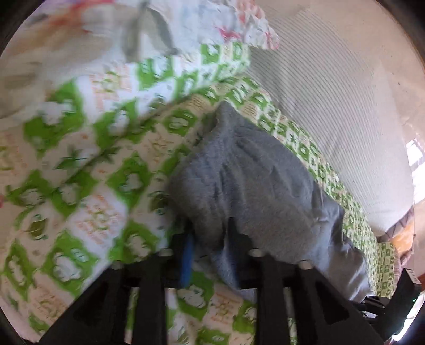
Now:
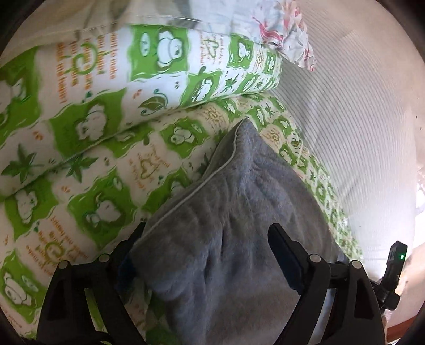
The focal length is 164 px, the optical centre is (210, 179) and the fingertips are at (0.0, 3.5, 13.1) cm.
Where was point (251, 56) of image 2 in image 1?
[219, 51]
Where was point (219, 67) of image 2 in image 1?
[195, 67]
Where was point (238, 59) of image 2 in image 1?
[209, 57]
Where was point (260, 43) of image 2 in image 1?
[224, 42]
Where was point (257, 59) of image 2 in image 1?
[225, 51]
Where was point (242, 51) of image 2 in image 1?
[211, 50]
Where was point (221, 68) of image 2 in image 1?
[197, 67]
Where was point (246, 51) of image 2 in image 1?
[214, 49]
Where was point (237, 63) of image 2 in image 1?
[209, 59]
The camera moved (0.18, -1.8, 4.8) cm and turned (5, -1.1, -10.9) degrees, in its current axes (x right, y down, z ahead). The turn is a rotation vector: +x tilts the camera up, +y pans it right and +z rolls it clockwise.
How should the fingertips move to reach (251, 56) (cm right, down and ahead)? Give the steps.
In image 1: (219, 51)
Lens distortion: too large to triangulate
Depth ≈ 13.5 cm
Right of the camera ≈ 4.4 cm
Down from the camera ≈ -13.1 cm
From the fingertips = (right, down, depth) - fingertips = (4.4, -13.1, 13.5) - (0.0, 3.5, 13.1) = (4.4, -16.6, 0.4) cm
Is that point where the fingertips would close? no
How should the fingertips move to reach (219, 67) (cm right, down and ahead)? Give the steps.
In image 1: (195, 67)
Lens distortion: too large to triangulate
Depth ≈ 11.5 cm
Right of the camera ≈ 0.7 cm
Down from the camera ≈ -9.4 cm
From the fingertips = (right, down, depth) - fingertips = (0.7, -9.4, 11.5) - (0.0, 3.5, 13.1) = (0.7, -12.9, -1.6) cm
Is that point where the fingertips would close? no
